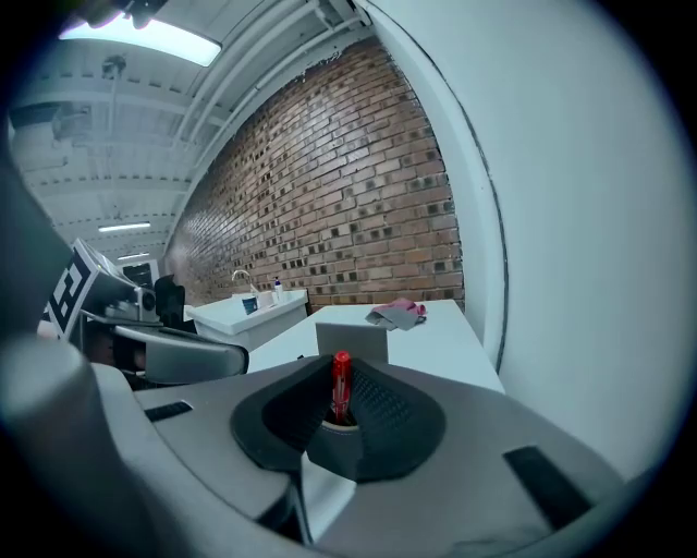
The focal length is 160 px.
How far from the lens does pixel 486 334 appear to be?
0.263m

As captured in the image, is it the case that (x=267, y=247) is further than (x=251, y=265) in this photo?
No

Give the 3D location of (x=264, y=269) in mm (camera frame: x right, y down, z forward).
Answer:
(-633, -60, 1197)

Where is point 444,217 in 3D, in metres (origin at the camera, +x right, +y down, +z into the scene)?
(0.417, -0.253, 0.610)

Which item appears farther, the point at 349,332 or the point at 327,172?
the point at 327,172

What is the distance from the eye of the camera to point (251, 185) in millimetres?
1141

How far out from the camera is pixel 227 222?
1393 mm

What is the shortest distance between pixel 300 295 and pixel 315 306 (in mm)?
116

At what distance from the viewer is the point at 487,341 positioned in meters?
0.260

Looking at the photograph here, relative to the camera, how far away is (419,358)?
0.314 metres

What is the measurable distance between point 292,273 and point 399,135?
0.985m

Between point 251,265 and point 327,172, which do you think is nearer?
point 327,172

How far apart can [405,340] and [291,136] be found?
133.3cm

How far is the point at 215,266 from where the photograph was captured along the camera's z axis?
166.6 cm

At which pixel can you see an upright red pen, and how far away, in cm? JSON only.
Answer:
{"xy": [341, 381], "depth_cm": 10.1}

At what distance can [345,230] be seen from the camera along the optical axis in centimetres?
83.0

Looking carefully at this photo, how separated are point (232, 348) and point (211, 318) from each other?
877 mm

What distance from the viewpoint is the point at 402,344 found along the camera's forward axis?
1.246ft
